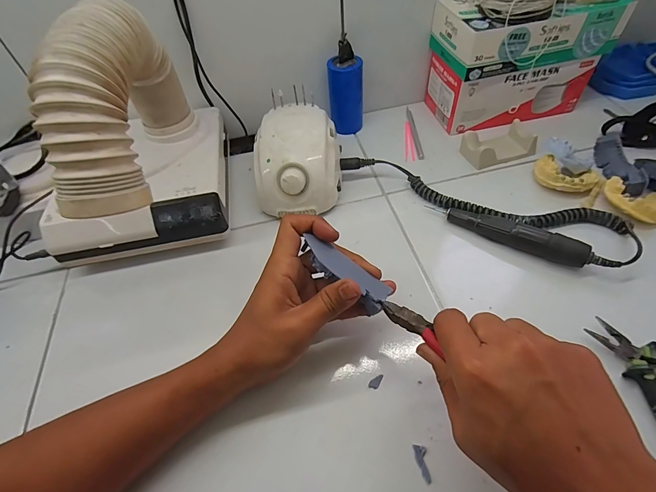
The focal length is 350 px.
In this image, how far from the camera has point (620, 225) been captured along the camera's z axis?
384mm

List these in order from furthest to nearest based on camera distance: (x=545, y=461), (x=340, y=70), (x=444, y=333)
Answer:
(x=340, y=70), (x=444, y=333), (x=545, y=461)

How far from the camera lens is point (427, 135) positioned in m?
0.526

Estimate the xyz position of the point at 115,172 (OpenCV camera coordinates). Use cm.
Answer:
(-15.2, -5.3, 25.2)

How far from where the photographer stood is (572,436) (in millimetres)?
181

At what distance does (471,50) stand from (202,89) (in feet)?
1.154

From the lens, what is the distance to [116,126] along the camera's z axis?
25.0cm

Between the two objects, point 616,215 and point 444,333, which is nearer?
point 444,333

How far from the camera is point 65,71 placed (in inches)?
9.06

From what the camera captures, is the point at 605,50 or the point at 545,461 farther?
the point at 605,50

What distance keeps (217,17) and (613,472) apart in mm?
528

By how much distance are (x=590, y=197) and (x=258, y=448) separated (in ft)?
1.501

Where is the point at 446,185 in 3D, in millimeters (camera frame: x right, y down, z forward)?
(153, -78, 452)

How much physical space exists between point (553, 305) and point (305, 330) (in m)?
0.248

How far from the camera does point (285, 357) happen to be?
0.917 ft

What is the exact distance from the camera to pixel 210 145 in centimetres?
44.1

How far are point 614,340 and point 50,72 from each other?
486 millimetres

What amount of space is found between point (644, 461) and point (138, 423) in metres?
0.313

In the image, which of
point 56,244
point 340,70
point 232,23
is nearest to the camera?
point 56,244

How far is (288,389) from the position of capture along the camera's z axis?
0.319m

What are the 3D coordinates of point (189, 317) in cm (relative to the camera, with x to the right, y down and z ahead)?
(-18.9, 9.7, 47.9)

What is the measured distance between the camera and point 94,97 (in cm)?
23.9

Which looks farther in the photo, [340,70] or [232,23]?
[340,70]
